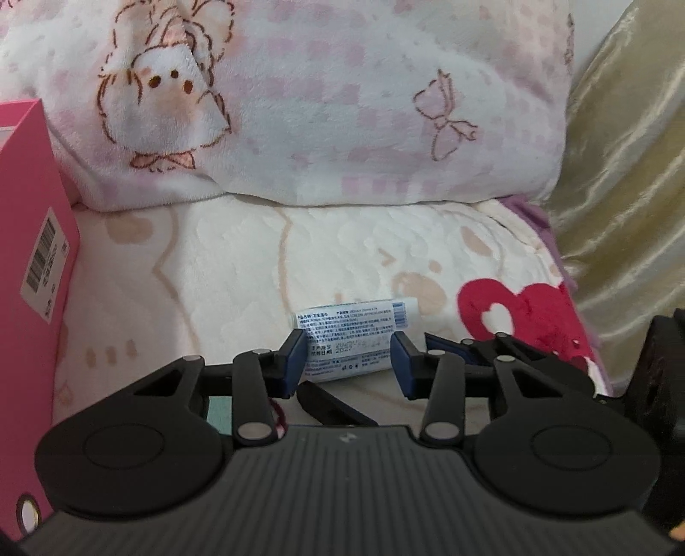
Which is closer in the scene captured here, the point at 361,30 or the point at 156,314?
the point at 156,314

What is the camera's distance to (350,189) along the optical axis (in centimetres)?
24.2

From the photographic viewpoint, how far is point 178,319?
6.28 inches

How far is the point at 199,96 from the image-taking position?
0.153 metres

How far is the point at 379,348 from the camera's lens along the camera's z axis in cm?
16.3

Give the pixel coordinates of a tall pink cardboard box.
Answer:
(34, 257)

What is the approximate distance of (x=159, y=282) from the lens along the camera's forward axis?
16.5 centimetres

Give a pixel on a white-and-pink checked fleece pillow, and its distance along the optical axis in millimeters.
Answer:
(343,106), 200 millimeters

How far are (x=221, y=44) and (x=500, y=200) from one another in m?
0.313

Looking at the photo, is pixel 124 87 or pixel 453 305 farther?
pixel 453 305

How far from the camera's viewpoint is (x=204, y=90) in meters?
0.151

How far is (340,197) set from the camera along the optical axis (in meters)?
0.242

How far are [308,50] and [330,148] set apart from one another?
7.2cm

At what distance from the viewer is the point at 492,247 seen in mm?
295

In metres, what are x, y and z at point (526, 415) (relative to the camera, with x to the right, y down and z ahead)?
(0.041, 0.034, 0.058)

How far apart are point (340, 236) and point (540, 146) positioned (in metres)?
0.243

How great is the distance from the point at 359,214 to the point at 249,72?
0.136 meters

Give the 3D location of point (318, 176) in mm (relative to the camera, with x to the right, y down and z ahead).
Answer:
(-20, -63, 225)

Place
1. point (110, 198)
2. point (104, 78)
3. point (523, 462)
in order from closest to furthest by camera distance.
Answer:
point (523, 462) < point (104, 78) < point (110, 198)

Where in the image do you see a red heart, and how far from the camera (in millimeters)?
[546,322], 264 millimeters
